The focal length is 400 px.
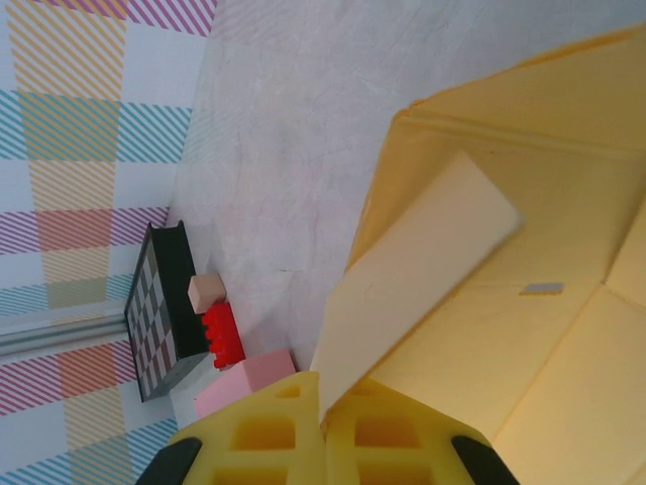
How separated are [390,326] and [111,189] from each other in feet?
1.742

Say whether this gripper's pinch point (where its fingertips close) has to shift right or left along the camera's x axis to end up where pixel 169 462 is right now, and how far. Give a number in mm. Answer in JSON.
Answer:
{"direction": "left", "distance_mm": 23}

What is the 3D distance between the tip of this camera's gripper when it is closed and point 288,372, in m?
0.220

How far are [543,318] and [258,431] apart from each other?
108 millimetres

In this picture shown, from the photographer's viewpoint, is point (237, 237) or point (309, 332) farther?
point (237, 237)

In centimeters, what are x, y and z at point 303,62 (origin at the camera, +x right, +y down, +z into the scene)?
(-1.0, -12.3, 26.7)

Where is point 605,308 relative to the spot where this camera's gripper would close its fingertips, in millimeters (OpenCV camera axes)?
(95, -13, 40)

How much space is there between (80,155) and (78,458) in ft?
1.662

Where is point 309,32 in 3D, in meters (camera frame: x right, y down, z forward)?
(-0.006, -0.138, 0.259)

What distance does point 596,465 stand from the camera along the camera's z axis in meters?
0.138

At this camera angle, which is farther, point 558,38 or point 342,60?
point 342,60

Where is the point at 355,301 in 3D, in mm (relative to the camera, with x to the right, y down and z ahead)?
(8, 12, 83)

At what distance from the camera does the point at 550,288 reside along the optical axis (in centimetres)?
12.7

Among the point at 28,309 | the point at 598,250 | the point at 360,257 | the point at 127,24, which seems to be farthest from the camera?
the point at 28,309

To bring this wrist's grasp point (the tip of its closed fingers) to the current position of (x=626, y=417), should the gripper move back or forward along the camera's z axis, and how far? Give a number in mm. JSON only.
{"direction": "forward", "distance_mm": 37}

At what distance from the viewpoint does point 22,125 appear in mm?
396

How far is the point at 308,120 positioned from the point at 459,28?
0.121 m

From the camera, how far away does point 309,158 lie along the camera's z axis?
273 millimetres

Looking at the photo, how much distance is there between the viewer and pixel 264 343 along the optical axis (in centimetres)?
36.0

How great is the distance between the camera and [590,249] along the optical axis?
122mm

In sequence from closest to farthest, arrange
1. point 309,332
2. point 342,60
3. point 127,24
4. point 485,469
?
point 485,469, point 342,60, point 309,332, point 127,24

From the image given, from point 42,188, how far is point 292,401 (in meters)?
0.516

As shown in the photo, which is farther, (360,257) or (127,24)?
(127,24)

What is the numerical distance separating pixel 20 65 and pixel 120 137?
0.115 metres

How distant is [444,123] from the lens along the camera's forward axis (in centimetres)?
7.8

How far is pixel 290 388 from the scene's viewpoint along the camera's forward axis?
0.264 ft

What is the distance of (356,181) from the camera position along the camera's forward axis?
23.4 centimetres
